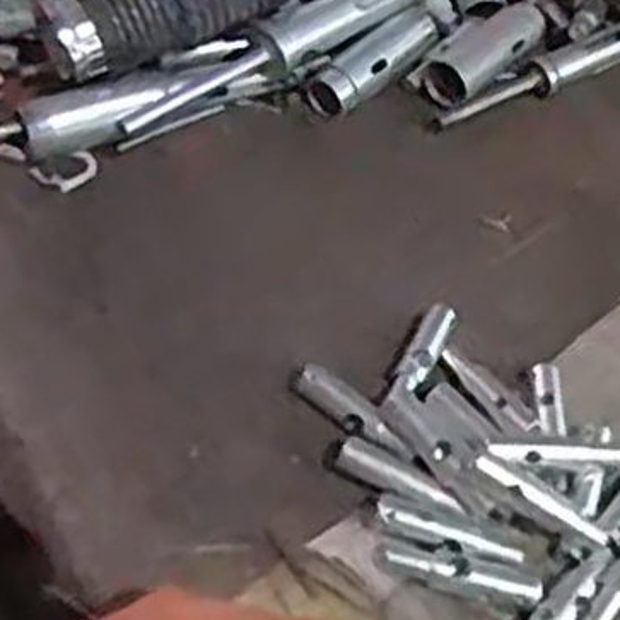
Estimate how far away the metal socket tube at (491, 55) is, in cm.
53.9
